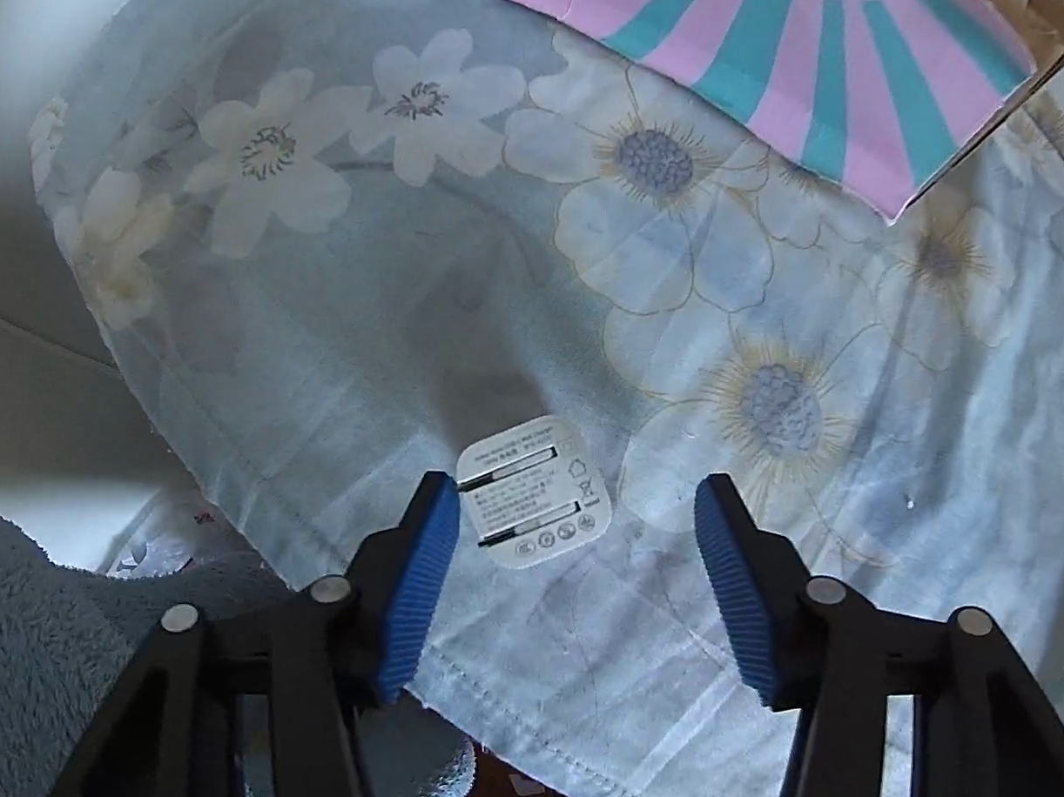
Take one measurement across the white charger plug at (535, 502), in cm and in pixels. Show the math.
Physical size: about 3.5 cm
Endpoints: (505, 430), (558, 555)
Apparent size = sqrt((558 - 505)^2 + (555 - 430)^2) = 136 px
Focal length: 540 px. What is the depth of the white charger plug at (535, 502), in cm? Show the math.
Depth = focal length * physical size / apparent size = 540 * 3.5 / 136 = 13.9 cm
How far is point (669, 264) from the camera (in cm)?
15.2
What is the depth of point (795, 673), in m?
0.064
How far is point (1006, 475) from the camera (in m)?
0.127
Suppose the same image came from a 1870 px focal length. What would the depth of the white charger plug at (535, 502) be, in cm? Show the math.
Depth = focal length * physical size / apparent size = 1870 * 3.5 / 136 = 48.1 cm
